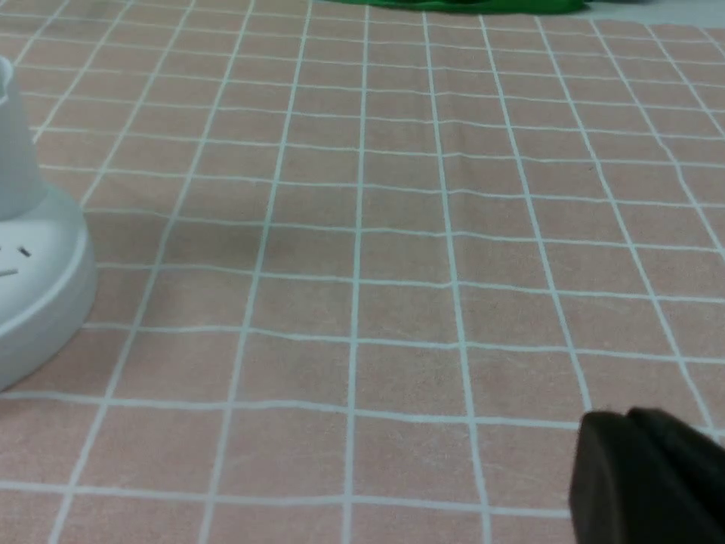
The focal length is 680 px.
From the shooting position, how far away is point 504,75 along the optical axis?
0.505 meters

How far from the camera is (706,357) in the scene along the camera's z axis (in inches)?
12.02

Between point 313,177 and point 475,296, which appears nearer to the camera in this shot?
point 475,296

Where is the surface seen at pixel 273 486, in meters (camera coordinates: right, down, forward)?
(-0.031, 0.076, 0.241)

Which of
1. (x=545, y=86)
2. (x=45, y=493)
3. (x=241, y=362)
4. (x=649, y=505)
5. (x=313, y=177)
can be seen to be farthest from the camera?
(x=545, y=86)

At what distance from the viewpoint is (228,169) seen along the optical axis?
0.389 meters

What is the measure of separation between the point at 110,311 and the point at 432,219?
169mm

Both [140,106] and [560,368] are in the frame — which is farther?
[140,106]

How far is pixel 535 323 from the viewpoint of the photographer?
0.313m

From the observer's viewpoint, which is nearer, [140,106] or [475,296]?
[475,296]

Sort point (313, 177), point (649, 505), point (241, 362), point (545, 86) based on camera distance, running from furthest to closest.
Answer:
point (545, 86) → point (313, 177) → point (241, 362) → point (649, 505)

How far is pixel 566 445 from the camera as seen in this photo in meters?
0.264

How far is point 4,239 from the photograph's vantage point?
0.920 feet

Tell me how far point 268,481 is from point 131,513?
0.152ft

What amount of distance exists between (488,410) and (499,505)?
42mm

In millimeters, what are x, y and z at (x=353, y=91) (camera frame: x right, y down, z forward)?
(-7, -125, 473)

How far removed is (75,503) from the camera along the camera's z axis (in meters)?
0.230

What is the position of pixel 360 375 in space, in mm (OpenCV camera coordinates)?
(-1, 43, 282)

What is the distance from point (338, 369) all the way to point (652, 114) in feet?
1.053

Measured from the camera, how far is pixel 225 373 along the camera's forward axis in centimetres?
27.7

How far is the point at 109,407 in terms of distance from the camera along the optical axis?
260mm

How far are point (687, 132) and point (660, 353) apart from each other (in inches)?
8.55

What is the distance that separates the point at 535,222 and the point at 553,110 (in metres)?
0.133
